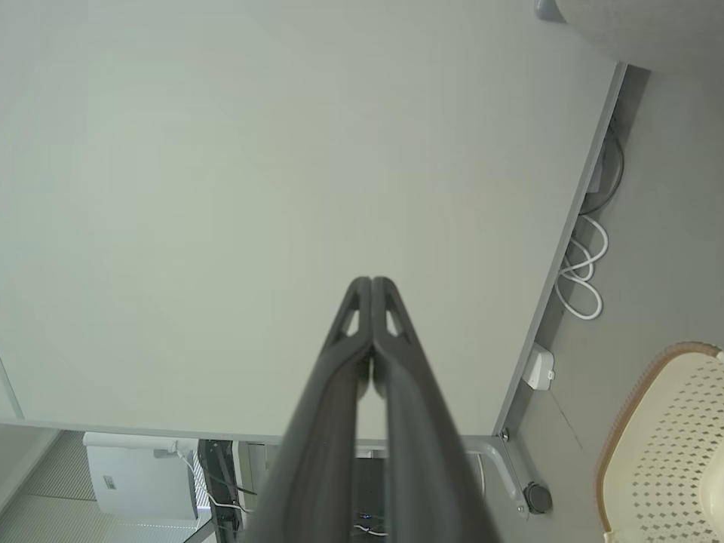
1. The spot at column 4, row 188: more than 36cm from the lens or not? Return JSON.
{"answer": true}
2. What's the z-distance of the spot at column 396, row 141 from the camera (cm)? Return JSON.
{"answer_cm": 61.6}
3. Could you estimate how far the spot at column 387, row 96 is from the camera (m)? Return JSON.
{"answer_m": 0.585}
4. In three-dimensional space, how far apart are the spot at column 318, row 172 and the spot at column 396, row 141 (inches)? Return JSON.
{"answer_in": 5.6}
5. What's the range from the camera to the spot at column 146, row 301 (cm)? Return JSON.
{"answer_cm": 73.8}
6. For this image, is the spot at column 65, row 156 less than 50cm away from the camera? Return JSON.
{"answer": false}
